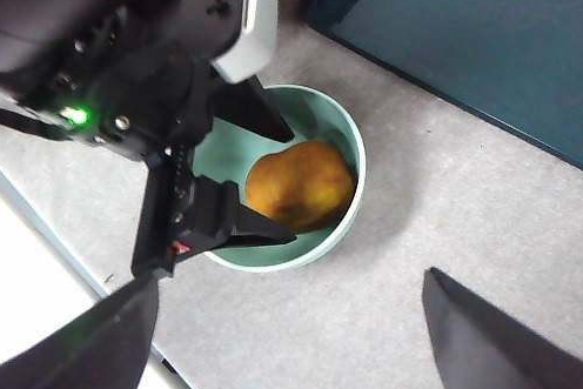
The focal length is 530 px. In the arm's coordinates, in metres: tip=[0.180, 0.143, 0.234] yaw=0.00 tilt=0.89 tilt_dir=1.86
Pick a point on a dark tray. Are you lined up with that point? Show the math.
Dark tray: at (515, 20)
Going straight down, the gripper lands at: (410, 374)
Error right in the picture: about 0.094 m
Error up in the picture: about 0.221 m
Picture right, in the arm's axes = (cos(yaw), sin(yaw)) = (cos(0.00), sin(0.00)) = (1.000, 0.000)
Picture up, in the arm's axes = (-sin(yaw), cos(yaw)) = (0.000, 1.000)
Move = error right * picture right + error up * picture up = 0.094 * (1.000, 0.000) + 0.221 * (0.000, 1.000) = (0.094, 0.221) m
Goal = tip + move = (0.180, 0.143) + (0.094, 0.221) = (0.274, 0.364) m
Length of the move = sqrt(0.094^2 + 0.221^2) = 0.240 m
Lined up (within 0.02 m)? 0.240 >= 0.02, so no
